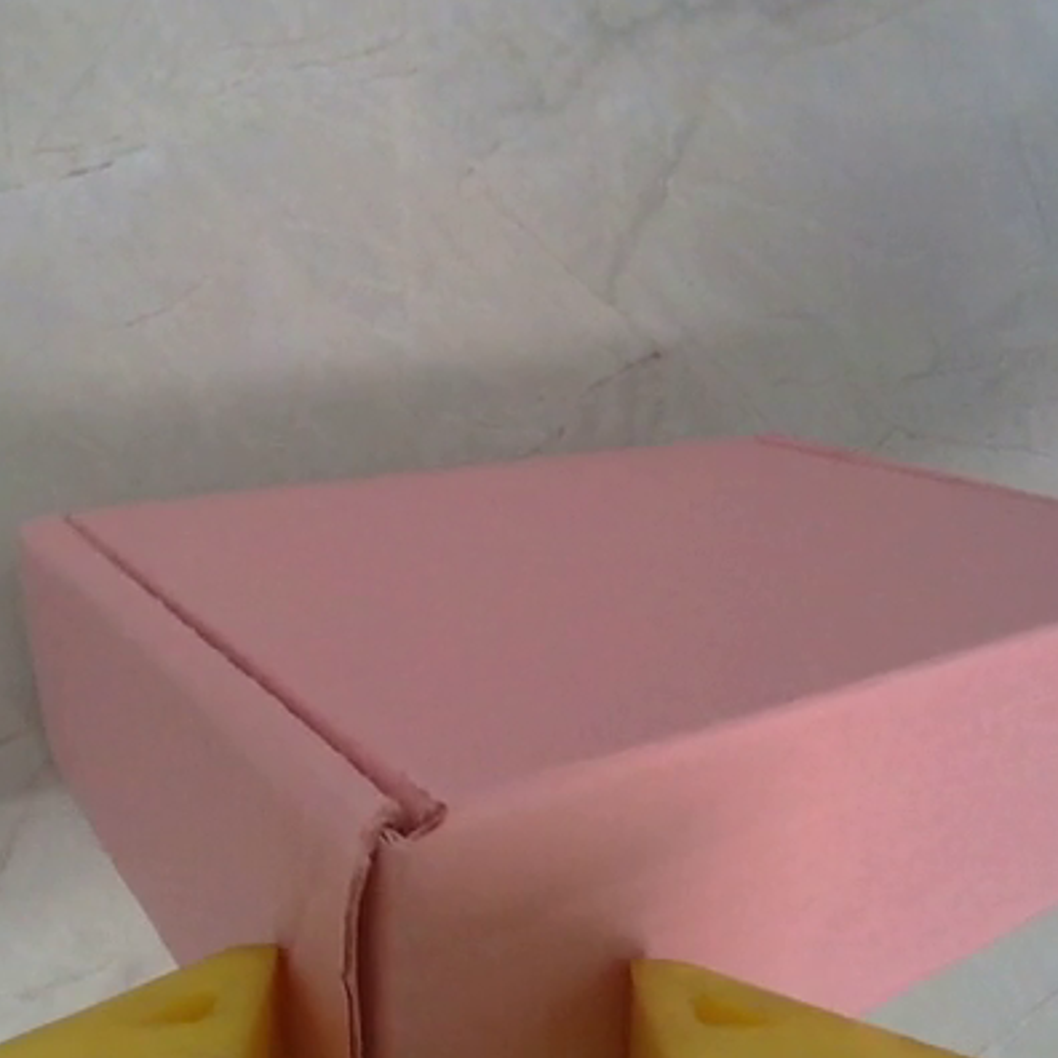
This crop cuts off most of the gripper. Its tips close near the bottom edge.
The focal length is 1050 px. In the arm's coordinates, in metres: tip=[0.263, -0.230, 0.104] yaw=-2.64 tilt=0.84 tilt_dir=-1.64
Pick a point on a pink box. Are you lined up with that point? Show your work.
Pink box: pixel (789, 717)
Going straight down, the gripper lands at: (453, 1017)
Offset right in the image ≈ 0.022 m
Offset up in the image ≈ 0.026 m
Image right, in the arm's axes = (cos(yaw), sin(yaw)) = (cos(-2.64), sin(-2.64)) = (-0.877, -0.481)
Image up, in the arm's axes = (-sin(yaw), cos(yaw)) = (0.481, -0.877)
Move = offset right × image right + offset up × image up = 0.022 × (-0.877, -0.481) + 0.026 × (0.481, -0.877) = (-0.007, -0.033) m
Target = tip + move = (0.263, -0.230) + (-0.007, -0.033) = (0.256, -0.263) m
Distance to move = √((-0.007)² + (-0.033)²) = 0.034 m
Lined up (within 0.02 m)? 0.034 ≥ 0.02, so no
